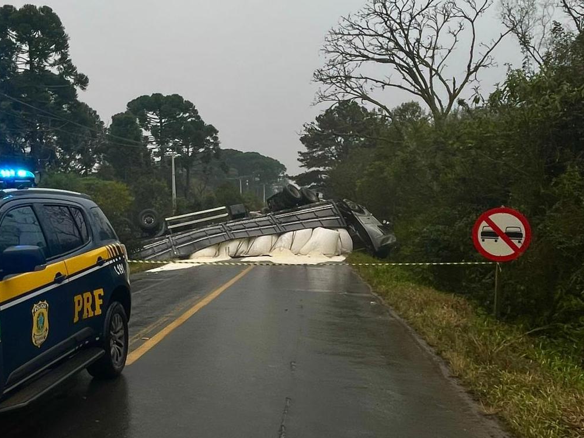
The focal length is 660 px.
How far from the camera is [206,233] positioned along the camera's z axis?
27.2 m

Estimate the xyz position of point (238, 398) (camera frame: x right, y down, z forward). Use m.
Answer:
(-0.50, 1.66, 6.08)

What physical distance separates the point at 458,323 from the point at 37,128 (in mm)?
38895

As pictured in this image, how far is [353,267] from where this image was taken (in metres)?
22.3

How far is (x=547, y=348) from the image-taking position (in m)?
9.45

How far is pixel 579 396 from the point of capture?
19.0 ft

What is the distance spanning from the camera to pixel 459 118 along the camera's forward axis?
29.9 metres

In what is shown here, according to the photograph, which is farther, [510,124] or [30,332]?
[510,124]

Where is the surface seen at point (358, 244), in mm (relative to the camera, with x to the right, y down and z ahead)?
(2899, 1126, 28461)

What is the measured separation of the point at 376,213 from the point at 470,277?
2290cm

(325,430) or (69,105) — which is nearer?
(325,430)

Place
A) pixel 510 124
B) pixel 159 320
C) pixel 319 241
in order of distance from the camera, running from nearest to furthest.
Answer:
pixel 159 320 < pixel 510 124 < pixel 319 241

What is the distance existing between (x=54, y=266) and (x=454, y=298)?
30.1 ft

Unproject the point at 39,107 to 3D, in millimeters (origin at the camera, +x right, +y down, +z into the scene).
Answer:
(-16498, -7305, 42831)

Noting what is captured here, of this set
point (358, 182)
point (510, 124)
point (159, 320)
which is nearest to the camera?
point (159, 320)

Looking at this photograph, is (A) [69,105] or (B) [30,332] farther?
(A) [69,105]

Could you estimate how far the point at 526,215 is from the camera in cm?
1196

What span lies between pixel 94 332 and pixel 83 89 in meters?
40.1

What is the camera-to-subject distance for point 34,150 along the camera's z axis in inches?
1627

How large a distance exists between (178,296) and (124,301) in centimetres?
649

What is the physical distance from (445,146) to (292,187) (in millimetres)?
13233

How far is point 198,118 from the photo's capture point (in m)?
67.9

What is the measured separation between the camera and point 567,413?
17.4ft
